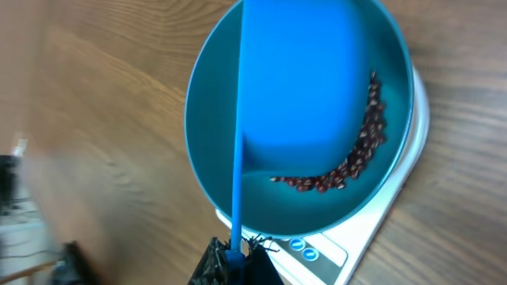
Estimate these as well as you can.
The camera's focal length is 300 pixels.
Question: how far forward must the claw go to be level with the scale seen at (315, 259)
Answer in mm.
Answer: 125

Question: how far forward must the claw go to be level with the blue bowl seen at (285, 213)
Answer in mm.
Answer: 109

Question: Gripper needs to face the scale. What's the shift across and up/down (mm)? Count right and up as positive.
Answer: +61, -124

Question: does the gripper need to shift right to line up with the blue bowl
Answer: yes

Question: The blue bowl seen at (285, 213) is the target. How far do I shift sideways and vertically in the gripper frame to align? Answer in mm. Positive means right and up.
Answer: +29, -63

